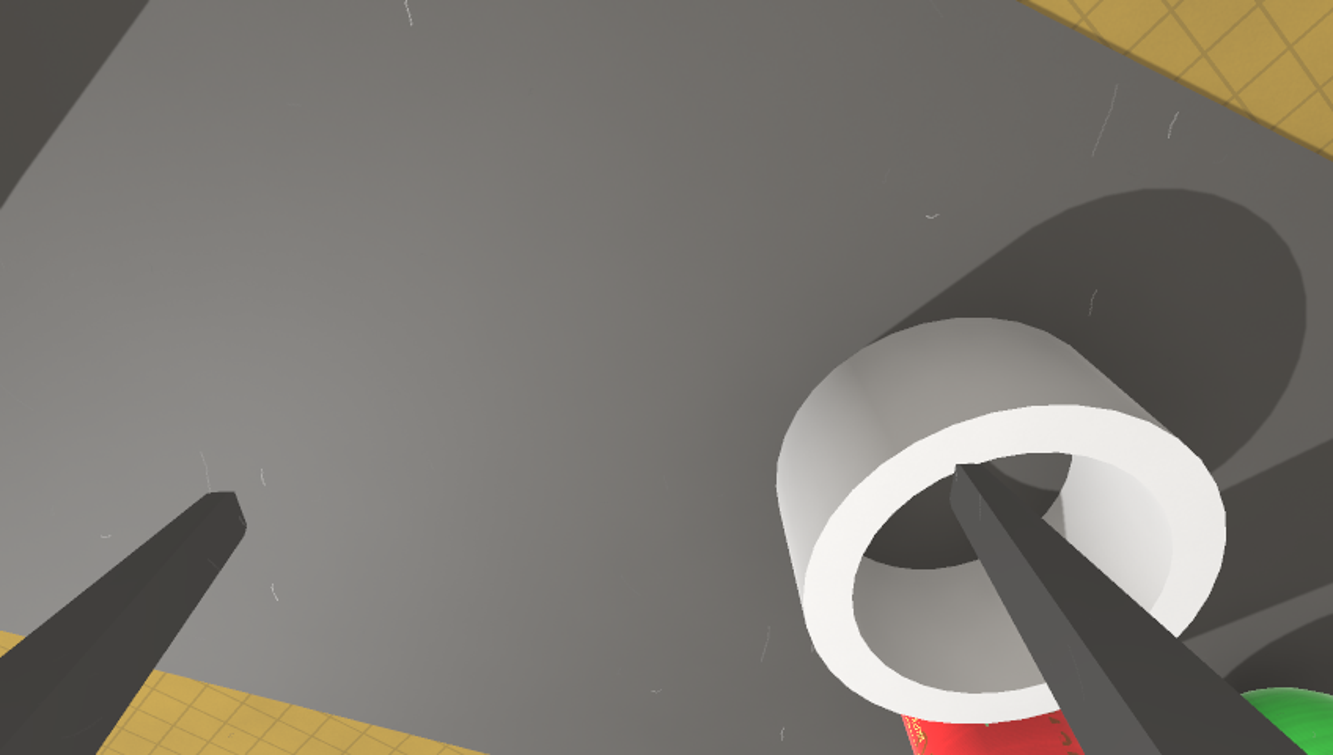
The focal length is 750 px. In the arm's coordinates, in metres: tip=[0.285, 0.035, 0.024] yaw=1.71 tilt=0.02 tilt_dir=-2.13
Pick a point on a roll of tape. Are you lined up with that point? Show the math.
Roll of tape: pixel (917, 439)
Going straight down, the gripper lands at: (625, 273)
Error right in the image ≈ 0.064 m
Error up in the image ≈ -0.023 m
Image right, in the arm's axes = (cos(yaw), sin(yaw)) = (cos(1.71), sin(1.71)) = (-0.139, 0.990)
Image up, in the arm's axes = (-sin(yaw), cos(yaw)) = (-0.990, -0.139)
Move = error right × image right + error up × image up = 0.064 × (-0.139, 0.990) + (-0.023) × (-0.990, -0.139) = (0.014, 0.067) m
New position = tip + move = (0.285, 0.035) + (0.014, 0.067) = (0.299, 0.102) m
Distance to move = √(0.014² + 0.067²) = 0.068 m
Lined up (within 0.02 m)? 0.068 ≥ 0.02, so no
